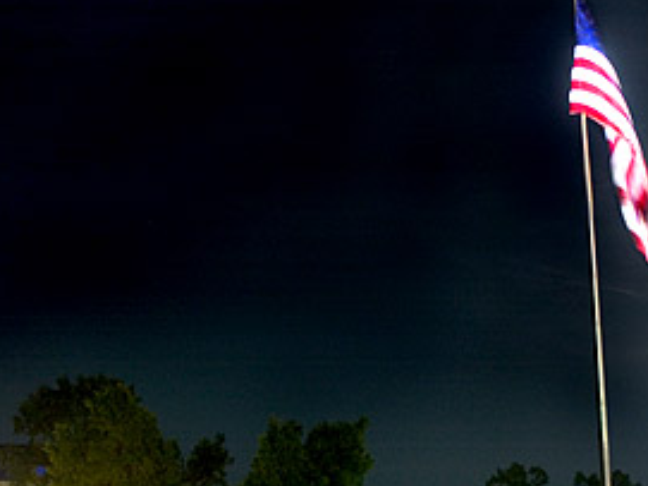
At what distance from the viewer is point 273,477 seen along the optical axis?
58.6 meters

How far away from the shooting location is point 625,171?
35386mm

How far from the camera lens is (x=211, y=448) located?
61.5m

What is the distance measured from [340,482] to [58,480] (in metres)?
11.8

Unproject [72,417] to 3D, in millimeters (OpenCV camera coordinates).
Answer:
(-10958, 7628, 63528)

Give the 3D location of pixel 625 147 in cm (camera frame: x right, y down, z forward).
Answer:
(706, -222, 3564)

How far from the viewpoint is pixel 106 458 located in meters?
57.8

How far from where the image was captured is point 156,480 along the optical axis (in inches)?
2236

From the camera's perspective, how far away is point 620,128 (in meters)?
35.8

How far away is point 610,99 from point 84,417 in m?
31.7

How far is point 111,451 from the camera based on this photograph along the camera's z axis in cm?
5778

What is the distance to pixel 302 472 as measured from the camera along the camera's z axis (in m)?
58.7

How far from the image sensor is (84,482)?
58998 mm

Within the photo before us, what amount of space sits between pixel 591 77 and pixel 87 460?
101 feet

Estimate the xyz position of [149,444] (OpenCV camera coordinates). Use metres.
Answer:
(-6.88, 7.94, 57.61)
